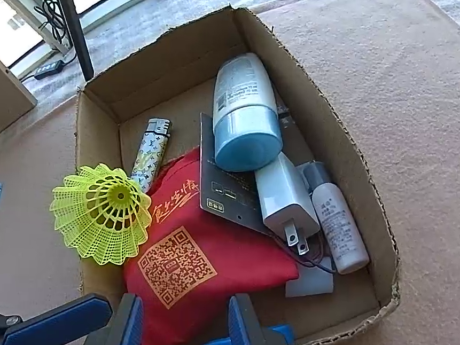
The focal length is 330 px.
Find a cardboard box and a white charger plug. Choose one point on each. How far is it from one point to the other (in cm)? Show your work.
Cardboard box: at (166, 80), depth ≈ 29.2 cm
White charger plug: at (288, 212), depth ≈ 17.2 cm
Gap in the image plane ≈ 14.6 cm
Depth gap = 29.2 − 17.2 = 12.0 cm
Distance = √(gap in the image plane² + depth gap²) = √(14.6² + 12.0²) = 18.9 cm
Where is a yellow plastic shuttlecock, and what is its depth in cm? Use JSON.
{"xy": [101, 210], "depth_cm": 21.0}
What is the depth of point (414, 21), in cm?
22.4
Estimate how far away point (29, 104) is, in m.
0.449
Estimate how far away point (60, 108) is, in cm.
40.5
